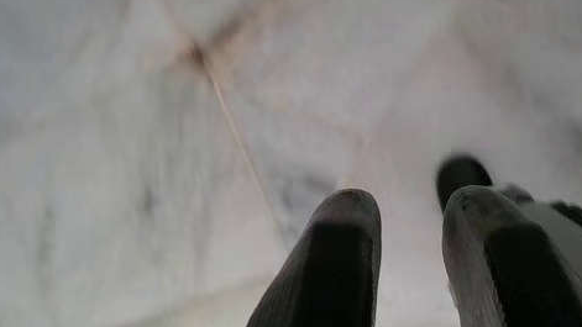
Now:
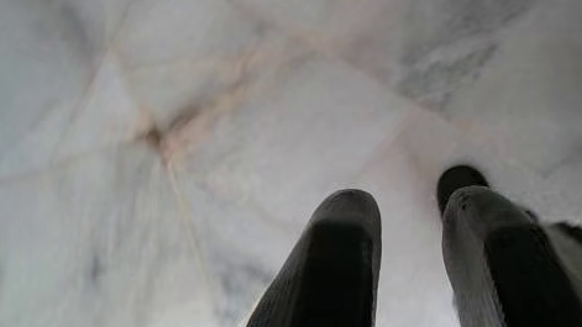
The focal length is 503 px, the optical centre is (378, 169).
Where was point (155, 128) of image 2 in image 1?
[196, 48]
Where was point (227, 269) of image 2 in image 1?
[286, 183]
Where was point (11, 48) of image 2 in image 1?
out of view
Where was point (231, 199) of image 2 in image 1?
[284, 110]
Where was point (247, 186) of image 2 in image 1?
[299, 95]
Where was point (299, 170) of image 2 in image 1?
[352, 72]
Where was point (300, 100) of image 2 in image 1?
out of view
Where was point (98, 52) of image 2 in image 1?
out of view
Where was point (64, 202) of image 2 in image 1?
[110, 137]
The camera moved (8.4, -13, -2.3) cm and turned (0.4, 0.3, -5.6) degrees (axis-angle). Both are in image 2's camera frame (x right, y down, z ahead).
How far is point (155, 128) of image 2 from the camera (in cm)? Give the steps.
Same point in image 1: (196, 48)
Lens distortion: small
With the camera's turn undone = (196, 48) rotated by (-0.4, -0.3, 5.6) degrees = (206, 34)
Disparity in y = 34 − 128 = -94 px
Pixels from centre = 34 − 169 = -135 px
Depth = (focal length × move down − pixels from centre × move ahead) ÷ disparity = (503 × (-13) − (-135) × (-2.3)) ÷ (-94) = (-6539 − 310.5) ÷ (-94) = -6849.5 ÷ (-94) = 72.9 cm
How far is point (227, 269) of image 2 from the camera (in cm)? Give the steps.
Same point in image 1: (286, 183)
Lens distortion: small
With the camera's turn undone = (286, 183) rotated by (-0.4, -0.3, 5.6) degrees = (282, 177)
Disparity in y = 177 − 269 = -92 px
Pixels from centre = 177 − 169 = 8 px
Depth = (focal length × move down − pixels from centre × move ahead) ÷ disparity = (503 × (-13) − 8 × (-2.3)) ÷ (-92) = (-6539 − (-18.4)) ÷ (-92) = -6520.6 ÷ (-92) = 70.9 cm
